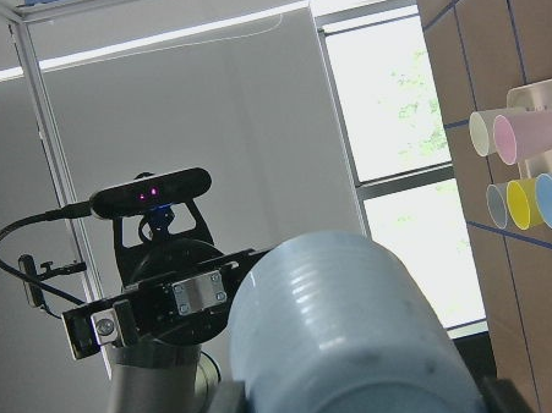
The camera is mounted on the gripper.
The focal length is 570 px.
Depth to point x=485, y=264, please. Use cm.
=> Looks like 131.9 centimeters.
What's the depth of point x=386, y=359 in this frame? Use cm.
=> 12.1 centimeters from the camera.
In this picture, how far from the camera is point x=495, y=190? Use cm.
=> That's 100.8 centimeters.
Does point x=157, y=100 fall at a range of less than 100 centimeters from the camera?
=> Nope
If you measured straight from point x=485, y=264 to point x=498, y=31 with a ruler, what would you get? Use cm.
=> That's roughly 59.7 centimeters.
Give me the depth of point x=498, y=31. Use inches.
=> Estimated at 36.7 inches.
